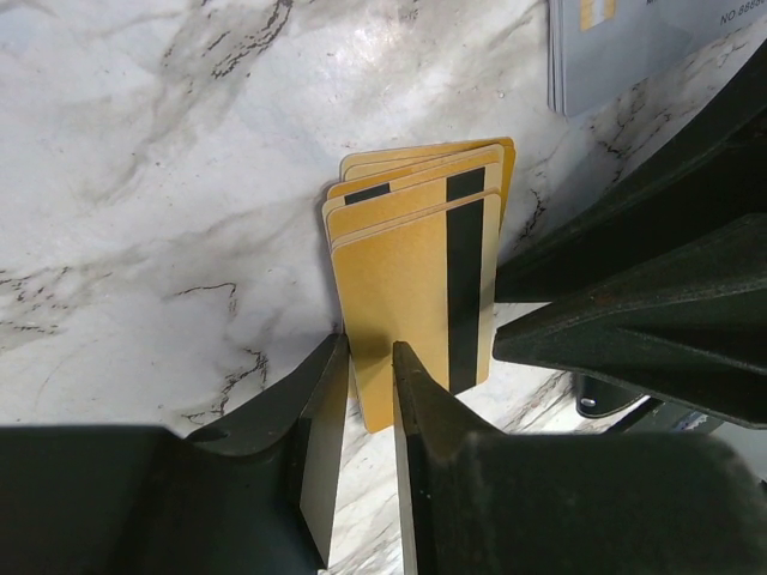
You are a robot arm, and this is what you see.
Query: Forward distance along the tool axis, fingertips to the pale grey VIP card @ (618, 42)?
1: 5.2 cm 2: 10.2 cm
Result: 1
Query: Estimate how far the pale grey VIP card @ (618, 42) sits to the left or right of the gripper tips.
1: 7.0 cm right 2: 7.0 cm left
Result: 1
